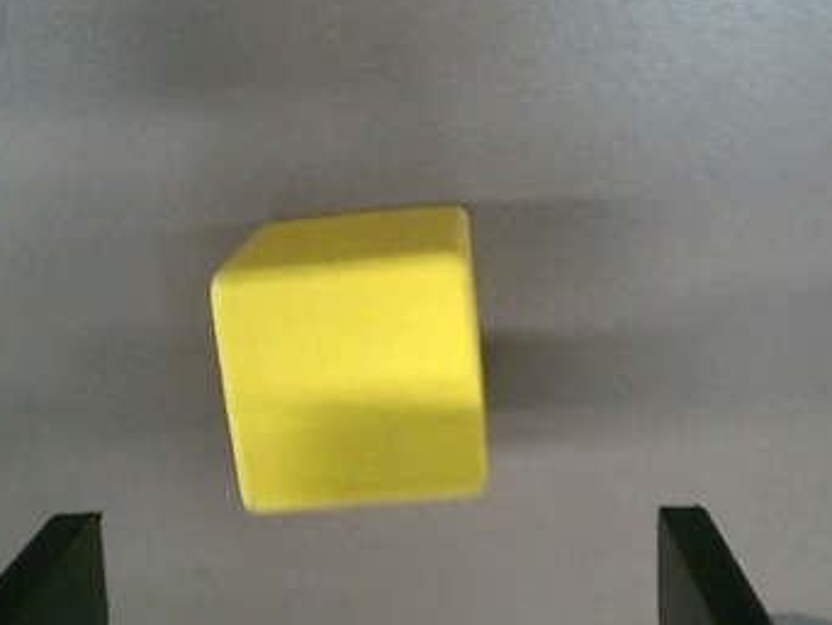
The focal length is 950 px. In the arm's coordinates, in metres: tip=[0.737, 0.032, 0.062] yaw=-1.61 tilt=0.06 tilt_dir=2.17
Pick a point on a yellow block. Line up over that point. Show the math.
Yellow block: at (349, 339)
Spot straight below the gripper: (394, 465)
Gap right in the image ≈ -0.008 m
Gap up in the image ≈ 0.026 m
Image right, in the arm's axes = (cos(yaw), sin(yaw)) = (cos(-1.61), sin(-1.61)) = (-0.039, -0.999)
Image up, in the arm's axes = (-sin(yaw), cos(yaw)) = (0.999, -0.039)
Move = gap right × image right + gap up × image up = -0.008 × (-0.039, -0.999) + 0.026 × (0.999, -0.039) = (0.026, 0.007) m
Goal = tip + move = (0.737, 0.032) + (0.026, 0.007) = (0.763, 0.039) m
Distance to move = √(0.026² + 0.007²) = 0.027 m
Lined up before the move (within 0.02 m)? 0.027 ≥ 0.02, so no
